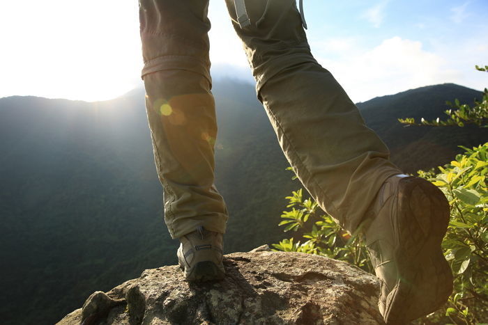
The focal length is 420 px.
Q: Could you estimate how far the hiking boot seen at (201, 255) is from the camera? Measure in inches.
A: 35.5 inches
Q: Give me the range from the camera to the lugged rubber outsole seen at (203, 272). Measure in inches.
A: 35.5 inches
Q: How far from the camera would you say point (388, 179) is? Measure in inches.
A: 26.4 inches
Q: Work out how far the lugged rubber outsole seen at (203, 272) is from the hiking boot seen at (201, 255). Measure in inches.
A: 1.4 inches
Q: Depth to point (396, 224), please. Measure in inches.
A: 25.8 inches
